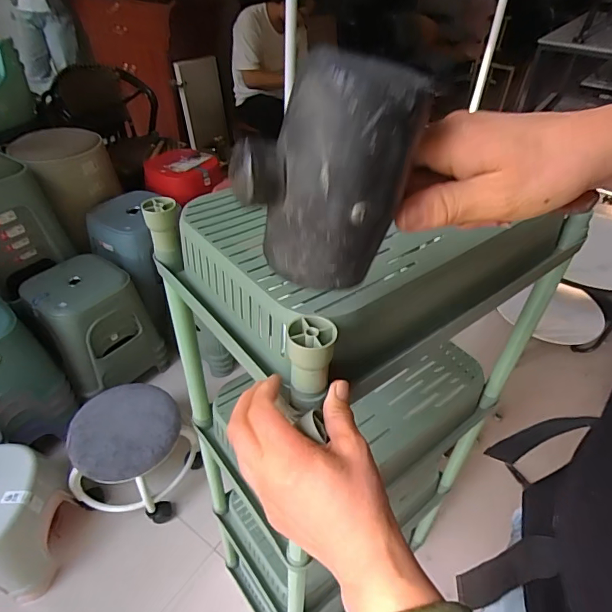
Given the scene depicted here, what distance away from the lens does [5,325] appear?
127.1 cm

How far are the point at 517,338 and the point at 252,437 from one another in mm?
547

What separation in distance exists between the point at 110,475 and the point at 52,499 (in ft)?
0.664

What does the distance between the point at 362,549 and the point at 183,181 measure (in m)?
1.798

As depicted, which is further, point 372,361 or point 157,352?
point 157,352

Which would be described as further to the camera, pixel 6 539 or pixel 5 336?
pixel 5 336

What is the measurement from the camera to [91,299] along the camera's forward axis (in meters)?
1.393

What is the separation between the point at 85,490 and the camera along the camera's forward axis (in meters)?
1.265

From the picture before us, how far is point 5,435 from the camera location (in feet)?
4.237

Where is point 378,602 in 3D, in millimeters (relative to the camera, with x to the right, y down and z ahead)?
(40, 161, 237)

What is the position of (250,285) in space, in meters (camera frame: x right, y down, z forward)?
(-0.047, -0.017, 0.366)

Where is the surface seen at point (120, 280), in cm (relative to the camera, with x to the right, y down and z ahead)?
(-62.9, -8.7, 147.7)

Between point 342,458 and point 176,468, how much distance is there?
3.991 ft

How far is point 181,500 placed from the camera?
1313 millimetres

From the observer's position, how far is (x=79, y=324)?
1.377m

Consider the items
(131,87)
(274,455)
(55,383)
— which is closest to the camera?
(274,455)

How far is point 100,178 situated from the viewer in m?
1.810

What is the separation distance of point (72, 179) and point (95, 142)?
0.220 meters

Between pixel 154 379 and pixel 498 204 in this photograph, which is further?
pixel 154 379

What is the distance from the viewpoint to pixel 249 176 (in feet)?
0.673

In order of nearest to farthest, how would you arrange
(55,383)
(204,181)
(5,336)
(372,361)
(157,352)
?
1. (372,361)
2. (5,336)
3. (55,383)
4. (157,352)
5. (204,181)

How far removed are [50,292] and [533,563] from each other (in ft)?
4.932

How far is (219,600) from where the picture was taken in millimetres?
1161
